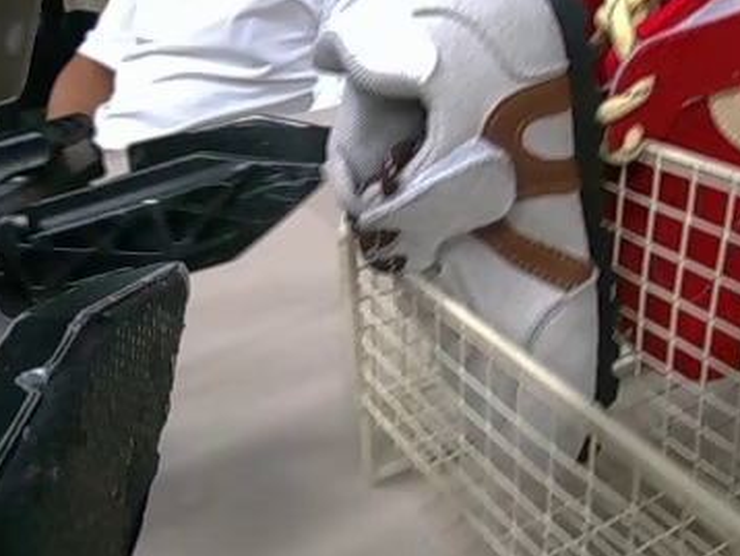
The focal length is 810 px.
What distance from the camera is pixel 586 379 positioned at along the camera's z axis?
0.742ft

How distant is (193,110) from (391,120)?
0.770 m

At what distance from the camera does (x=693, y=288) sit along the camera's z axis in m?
0.229

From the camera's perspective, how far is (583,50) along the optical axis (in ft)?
0.663

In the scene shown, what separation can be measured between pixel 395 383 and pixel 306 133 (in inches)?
4.06

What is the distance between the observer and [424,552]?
0.930 feet

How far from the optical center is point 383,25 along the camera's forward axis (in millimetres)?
202

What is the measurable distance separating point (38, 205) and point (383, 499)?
167 millimetres

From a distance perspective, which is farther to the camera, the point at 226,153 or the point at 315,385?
the point at 315,385

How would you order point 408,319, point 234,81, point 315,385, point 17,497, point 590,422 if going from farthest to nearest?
1. point 234,81
2. point 315,385
3. point 408,319
4. point 590,422
5. point 17,497

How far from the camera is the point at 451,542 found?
28.6 centimetres

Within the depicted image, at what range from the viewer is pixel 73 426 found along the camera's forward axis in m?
0.072

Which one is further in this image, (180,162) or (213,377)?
(213,377)

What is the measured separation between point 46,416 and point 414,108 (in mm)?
156

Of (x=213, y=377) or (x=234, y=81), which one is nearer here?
(x=213, y=377)

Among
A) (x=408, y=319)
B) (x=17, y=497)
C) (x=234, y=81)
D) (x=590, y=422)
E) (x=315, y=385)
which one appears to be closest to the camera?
(x=17, y=497)

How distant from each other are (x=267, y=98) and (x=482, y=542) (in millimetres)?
715

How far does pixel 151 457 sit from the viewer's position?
9.1cm

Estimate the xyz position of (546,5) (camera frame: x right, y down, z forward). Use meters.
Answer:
(0.045, -0.070, 0.199)

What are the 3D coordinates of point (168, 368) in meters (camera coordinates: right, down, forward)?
(-0.024, 0.010, 0.098)

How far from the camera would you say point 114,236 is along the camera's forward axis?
0.198 m

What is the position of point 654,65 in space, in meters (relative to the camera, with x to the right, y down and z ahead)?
(0.075, -0.056, 0.205)

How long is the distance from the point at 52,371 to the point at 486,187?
0.482ft
